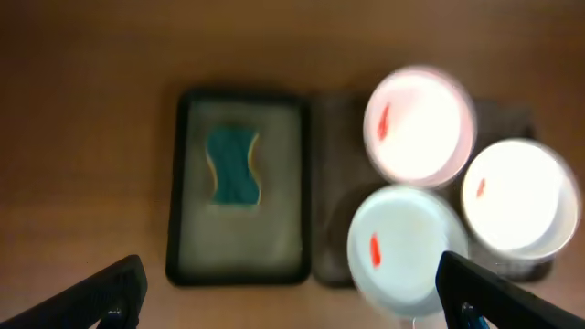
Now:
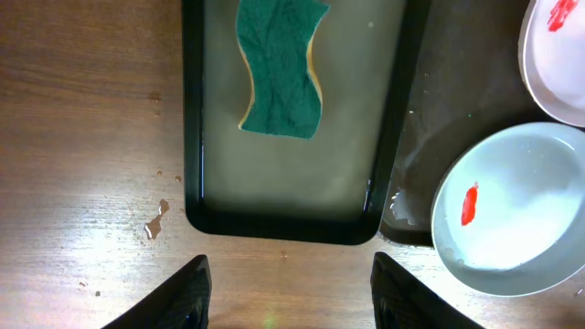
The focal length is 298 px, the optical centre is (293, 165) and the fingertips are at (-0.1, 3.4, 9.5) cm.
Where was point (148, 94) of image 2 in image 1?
[142, 195]
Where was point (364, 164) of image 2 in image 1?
[295, 230]
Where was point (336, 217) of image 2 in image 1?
[282, 271]
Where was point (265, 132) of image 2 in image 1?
[224, 203]
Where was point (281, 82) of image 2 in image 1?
[233, 175]
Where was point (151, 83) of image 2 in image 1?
[145, 188]
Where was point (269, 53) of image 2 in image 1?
[225, 159]
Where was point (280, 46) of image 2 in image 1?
[231, 155]
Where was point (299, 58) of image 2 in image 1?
[243, 161]
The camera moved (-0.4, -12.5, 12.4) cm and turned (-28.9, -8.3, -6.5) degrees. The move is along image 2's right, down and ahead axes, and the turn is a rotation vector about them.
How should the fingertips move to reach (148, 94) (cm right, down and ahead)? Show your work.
Same point in image 1: (142, 195)
Lens distortion: small
With the camera's turn undone = (142, 195) rotated by (28.9, 8.3, 6.5) degrees = (189, 24)
Shift in y = 24 - 94 = -70 px
Pixels from centre = 24 - 165 = -141 px
Depth = (focal length * move down - pixels from centre * move ahead) / shift = (298 * (-12.5) - (-141) * 12.4) / (-70) = (-3725 - (-1748.4)) / (-70) = -1976.6 / (-70) = 28.2 cm
Right of the camera = (x - centre x) * depth / focal length = (148 - 293) * 28.2 / 298 = -13.7 cm
Down from the camera = (y - centre y) * depth / focal length = (94 - 165) * 28.2 / 298 = -6.7 cm
From the fingertips = (right, down, depth) - fingertips = (-13.7, -6.7, 28.2) - (-0.1, 3.4, 9.5) = (-13.6, -10.1, 18.7) cm
Between the fingers? no
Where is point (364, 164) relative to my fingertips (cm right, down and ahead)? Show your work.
Same point in image 1: (295, 230)
Lens distortion: small
With the camera's turn undone = (295, 230) rotated by (28.9, 8.3, 6.5) degrees = (341, 79)
Shift in y = 79 - 164 = -85 px
Pixels from centre = 79 - 165 = -86 px
Depth = (focal length * move down - pixels from centre * move ahead) / shift = (298 * (-12.5) - (-86) * 12.4) / (-85) = (-3725 - (-1066.4)) / (-85) = -2658.6 / (-85) = 31.3 cm
Right of the camera = (x - centre x) * depth / focal length = (364 - 293) * 31.3 / 298 = 7.5 cm
Down from the camera = (y - centre y) * depth / focal length = (164 - 165) * 31.3 / 298 = -0.1 cm
From the fingertips = (right, down, depth) - fingertips = (7.5, -0.1, 31.3) - (-0.1, 3.4, 9.5) = (7.6, -3.5, 21.8) cm
Between the fingers? no
